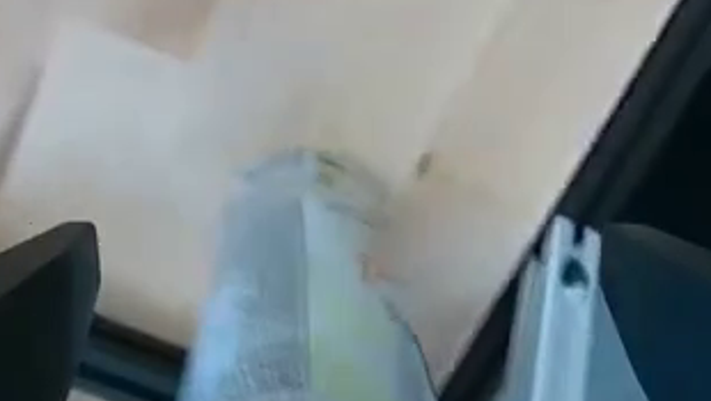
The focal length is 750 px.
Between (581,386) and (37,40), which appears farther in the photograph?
(581,386)

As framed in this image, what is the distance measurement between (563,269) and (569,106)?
59 millimetres

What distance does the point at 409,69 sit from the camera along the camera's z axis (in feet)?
0.83

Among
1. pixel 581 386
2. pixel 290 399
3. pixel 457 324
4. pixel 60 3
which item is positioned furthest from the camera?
pixel 457 324

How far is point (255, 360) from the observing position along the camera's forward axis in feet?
0.49

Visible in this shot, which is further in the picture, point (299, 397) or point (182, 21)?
point (182, 21)

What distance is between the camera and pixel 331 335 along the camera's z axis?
0.16 m

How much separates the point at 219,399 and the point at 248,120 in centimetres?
13.0

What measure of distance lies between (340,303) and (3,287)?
10.1 cm

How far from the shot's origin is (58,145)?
251mm

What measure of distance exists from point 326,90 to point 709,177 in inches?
5.64

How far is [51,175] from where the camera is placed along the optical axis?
0.26 metres

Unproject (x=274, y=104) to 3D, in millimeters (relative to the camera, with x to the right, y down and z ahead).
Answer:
(-28, -33, 252)

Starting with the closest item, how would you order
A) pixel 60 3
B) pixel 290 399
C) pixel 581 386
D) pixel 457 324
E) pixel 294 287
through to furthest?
pixel 290 399 → pixel 294 287 → pixel 60 3 → pixel 581 386 → pixel 457 324

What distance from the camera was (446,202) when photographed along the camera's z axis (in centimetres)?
27.3

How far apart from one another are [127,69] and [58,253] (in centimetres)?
16.6

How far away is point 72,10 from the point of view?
23.3cm

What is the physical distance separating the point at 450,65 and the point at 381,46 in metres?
0.02

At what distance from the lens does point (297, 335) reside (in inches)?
6.19

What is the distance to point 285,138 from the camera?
0.26 metres

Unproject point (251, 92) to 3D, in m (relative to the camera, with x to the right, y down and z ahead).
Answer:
(-0.036, -0.037, 0.250)

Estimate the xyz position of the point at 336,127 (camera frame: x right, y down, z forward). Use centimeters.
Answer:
(-0.7, -2.6, 25.8)
